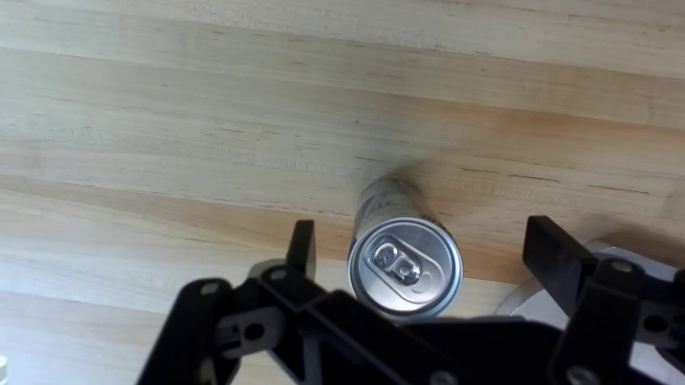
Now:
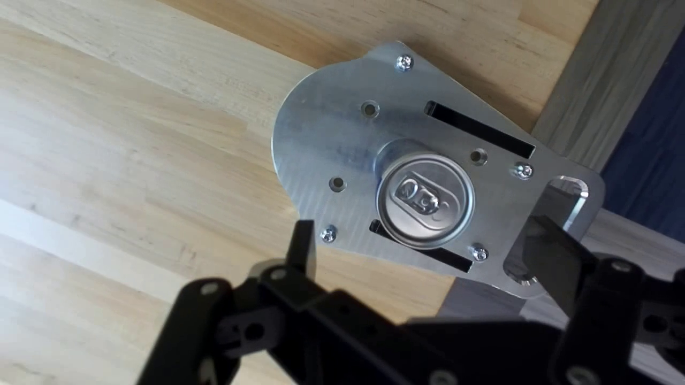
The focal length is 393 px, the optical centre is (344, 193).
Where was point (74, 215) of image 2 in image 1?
out of view
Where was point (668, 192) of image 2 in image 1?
out of view
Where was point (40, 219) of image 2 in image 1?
out of view
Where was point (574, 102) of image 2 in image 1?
hidden
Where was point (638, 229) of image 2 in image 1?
out of view
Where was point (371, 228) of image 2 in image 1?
out of view
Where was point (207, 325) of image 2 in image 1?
on the gripper
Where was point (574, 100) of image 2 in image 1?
hidden
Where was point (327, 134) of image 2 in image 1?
hidden
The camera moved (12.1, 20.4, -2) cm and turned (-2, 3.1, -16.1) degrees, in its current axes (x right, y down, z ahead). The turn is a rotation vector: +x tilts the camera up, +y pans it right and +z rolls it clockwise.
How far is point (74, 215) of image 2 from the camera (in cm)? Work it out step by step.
Match in image 1: out of view, so can't triangulate
Depth by eye ≈ 38.9 cm
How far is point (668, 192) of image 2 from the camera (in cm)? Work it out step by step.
Match in image 1: out of view, so can't triangulate
Depth by eye ≈ 103.4 cm
